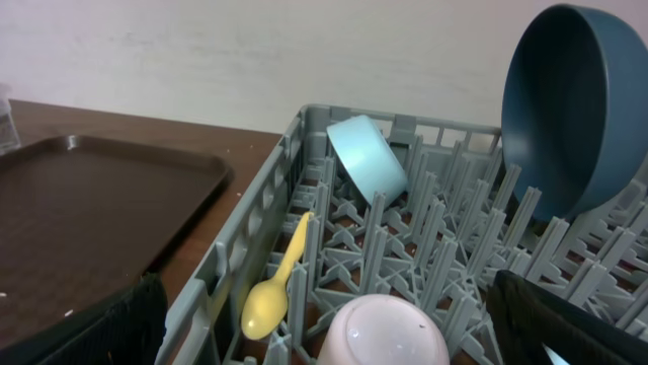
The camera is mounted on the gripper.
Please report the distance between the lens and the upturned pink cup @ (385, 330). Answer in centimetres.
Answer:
15.9
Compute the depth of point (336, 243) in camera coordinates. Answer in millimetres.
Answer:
357
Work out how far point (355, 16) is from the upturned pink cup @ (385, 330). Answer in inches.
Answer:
19.5
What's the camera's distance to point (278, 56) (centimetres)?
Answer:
56.8
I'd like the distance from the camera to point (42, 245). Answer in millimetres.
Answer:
331
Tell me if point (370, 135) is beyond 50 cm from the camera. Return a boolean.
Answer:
false
